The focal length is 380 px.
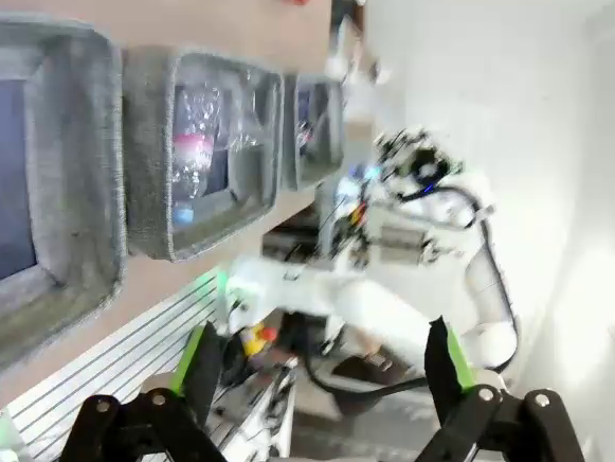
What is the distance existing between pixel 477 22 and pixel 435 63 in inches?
23.09

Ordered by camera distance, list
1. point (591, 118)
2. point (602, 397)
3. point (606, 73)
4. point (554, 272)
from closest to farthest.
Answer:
point (602, 397) → point (606, 73) → point (591, 118) → point (554, 272)

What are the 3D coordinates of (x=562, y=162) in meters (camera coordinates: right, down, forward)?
(2.346, -0.626, 2.953)

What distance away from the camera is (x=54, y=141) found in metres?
0.274

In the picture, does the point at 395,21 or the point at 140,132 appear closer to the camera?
the point at 140,132

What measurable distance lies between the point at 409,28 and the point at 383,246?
202.6 centimetres

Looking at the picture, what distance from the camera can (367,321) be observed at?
2.698ft

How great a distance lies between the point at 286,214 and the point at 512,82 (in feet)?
10.106

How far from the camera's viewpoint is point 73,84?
0.253 m

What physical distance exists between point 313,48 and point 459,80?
2.763 m

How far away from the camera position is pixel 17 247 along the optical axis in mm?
259

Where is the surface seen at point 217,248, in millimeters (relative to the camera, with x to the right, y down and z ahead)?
(-146, 28, 612)

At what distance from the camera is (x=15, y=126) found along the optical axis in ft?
0.779

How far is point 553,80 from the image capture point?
281.1cm

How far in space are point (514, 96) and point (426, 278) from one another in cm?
191.8

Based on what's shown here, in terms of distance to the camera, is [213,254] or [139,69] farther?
[213,254]

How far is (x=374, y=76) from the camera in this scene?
263.3 centimetres

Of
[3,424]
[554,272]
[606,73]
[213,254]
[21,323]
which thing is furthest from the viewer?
[554,272]

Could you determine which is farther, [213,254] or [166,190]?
[213,254]

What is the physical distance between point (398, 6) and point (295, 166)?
3.231 m

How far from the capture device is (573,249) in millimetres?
2812

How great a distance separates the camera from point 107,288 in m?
0.293

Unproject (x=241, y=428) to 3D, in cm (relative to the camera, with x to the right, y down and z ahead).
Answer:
(-17.8, 54.1, 94.9)
